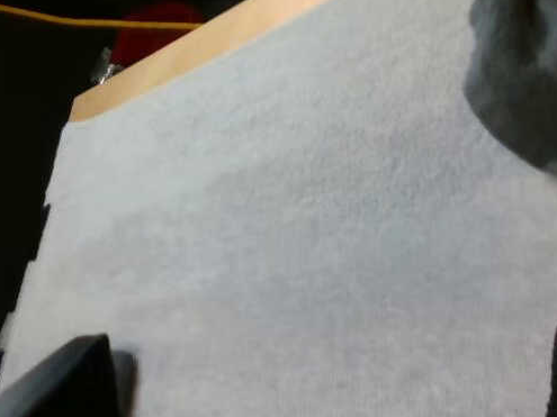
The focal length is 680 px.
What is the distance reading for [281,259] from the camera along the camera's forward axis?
0.506 meters

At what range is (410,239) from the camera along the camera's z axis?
1.406ft

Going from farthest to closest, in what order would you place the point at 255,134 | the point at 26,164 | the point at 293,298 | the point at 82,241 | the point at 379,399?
the point at 26,164 > the point at 82,241 > the point at 255,134 > the point at 293,298 > the point at 379,399

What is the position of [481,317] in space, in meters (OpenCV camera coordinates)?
(0.112, 0.060, 0.376)

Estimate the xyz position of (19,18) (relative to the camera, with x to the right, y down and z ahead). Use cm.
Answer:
(-47.3, -34.8, 129.0)

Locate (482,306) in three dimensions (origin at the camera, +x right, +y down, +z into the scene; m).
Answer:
(0.113, 0.054, 0.378)

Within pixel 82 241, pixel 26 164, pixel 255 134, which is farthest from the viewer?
pixel 26 164

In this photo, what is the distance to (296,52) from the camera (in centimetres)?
58.3

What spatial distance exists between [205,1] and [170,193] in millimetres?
906

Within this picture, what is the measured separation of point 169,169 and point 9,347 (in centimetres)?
28.5

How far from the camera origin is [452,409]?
36.7 cm

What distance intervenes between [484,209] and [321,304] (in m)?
0.129

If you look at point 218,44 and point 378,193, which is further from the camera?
point 218,44

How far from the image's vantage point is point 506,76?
0.364 m

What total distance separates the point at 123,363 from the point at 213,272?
0.405 ft

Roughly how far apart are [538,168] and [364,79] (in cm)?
17.2

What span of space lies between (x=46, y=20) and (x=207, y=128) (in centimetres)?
78.9

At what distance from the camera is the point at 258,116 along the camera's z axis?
1.932 ft

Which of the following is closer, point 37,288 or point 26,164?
point 37,288

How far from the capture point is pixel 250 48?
63.3 centimetres

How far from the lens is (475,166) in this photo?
1.359 ft

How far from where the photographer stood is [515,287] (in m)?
0.367

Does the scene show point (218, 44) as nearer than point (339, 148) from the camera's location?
No
